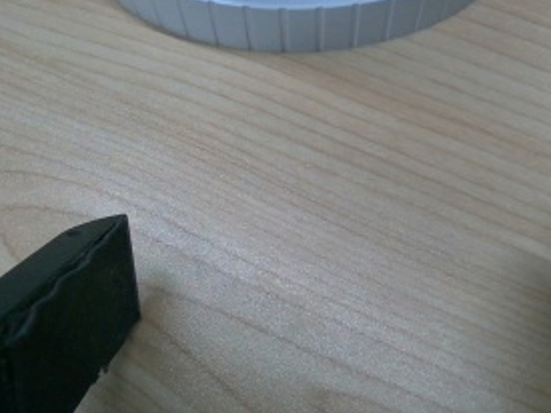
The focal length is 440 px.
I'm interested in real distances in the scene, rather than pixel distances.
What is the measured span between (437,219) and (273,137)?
47mm

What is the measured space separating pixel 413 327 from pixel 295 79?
2.95 inches

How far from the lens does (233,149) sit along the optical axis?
0.12 meters

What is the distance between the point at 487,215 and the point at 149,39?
110 mm

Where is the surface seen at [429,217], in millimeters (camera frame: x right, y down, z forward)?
(37, 3, 103)

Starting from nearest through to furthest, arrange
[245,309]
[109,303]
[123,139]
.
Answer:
[109,303] < [245,309] < [123,139]

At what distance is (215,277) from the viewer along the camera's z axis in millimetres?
101

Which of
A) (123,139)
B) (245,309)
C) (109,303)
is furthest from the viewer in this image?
(123,139)

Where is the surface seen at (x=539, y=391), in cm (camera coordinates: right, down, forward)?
(5.4, 3.8, 8.4)

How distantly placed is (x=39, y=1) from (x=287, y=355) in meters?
0.14

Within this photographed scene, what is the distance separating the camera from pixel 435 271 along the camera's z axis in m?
0.10

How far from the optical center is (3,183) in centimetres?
11.6

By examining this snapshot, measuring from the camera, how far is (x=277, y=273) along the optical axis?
0.10m

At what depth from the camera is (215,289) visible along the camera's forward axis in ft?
0.33

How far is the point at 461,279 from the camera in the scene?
0.314 ft

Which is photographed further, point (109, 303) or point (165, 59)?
point (165, 59)

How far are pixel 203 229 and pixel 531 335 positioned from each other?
77 mm

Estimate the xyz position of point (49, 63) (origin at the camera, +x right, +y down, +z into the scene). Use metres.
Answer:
(-0.067, -0.043, 0.134)

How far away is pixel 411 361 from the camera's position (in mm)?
89

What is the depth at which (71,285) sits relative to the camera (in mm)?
66

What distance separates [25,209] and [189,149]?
1.67 inches

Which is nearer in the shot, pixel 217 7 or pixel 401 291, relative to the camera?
pixel 401 291
